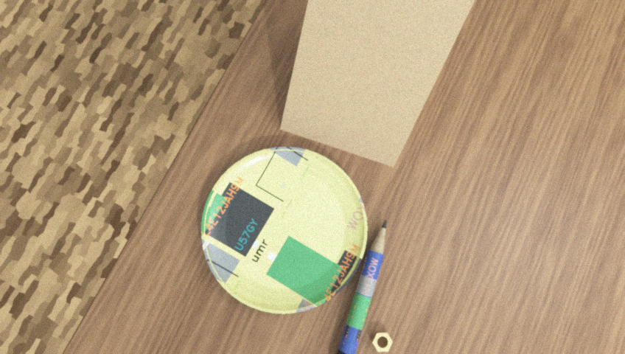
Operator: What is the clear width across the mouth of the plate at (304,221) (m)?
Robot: 0.150 m.
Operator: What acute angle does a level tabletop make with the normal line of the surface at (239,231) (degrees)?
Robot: 90 degrees.
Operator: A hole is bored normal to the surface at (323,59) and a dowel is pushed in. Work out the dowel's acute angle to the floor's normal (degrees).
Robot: 52 degrees.
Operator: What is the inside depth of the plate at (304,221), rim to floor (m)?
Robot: 0.010 m.
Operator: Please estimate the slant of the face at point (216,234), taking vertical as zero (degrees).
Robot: 68 degrees.
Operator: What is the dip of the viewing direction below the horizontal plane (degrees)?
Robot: 80 degrees.
